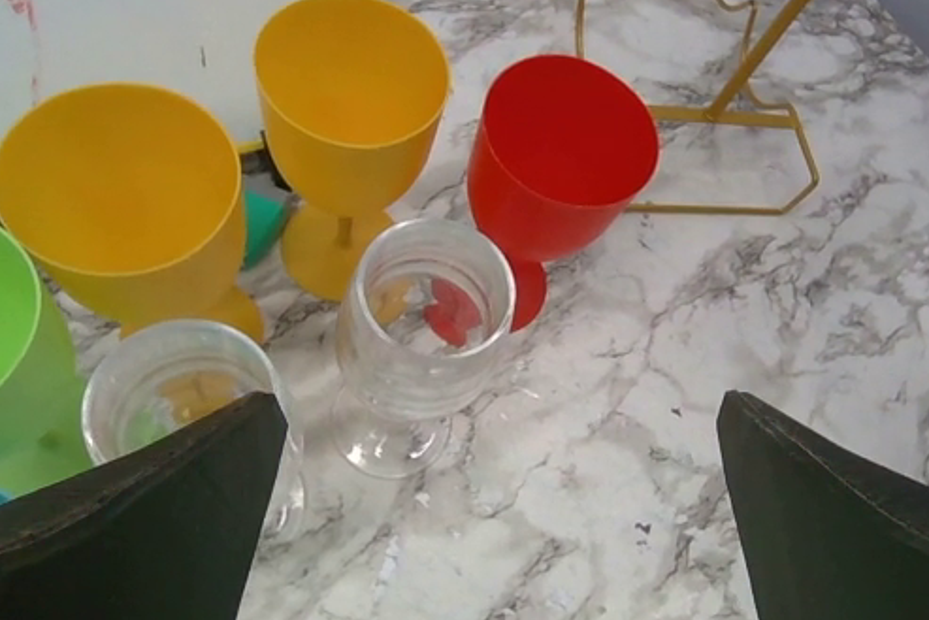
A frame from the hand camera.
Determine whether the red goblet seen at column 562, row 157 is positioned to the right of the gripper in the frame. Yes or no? yes
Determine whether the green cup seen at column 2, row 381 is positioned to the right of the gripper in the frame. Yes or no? no
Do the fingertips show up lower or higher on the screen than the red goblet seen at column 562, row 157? In the 2D image, the fingertips appear lower than the red goblet seen at column 562, row 157.
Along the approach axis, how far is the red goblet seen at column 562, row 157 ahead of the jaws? The red goblet seen at column 562, row 157: 235 mm.
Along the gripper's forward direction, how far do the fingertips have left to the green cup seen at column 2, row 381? That'd be 51 mm.
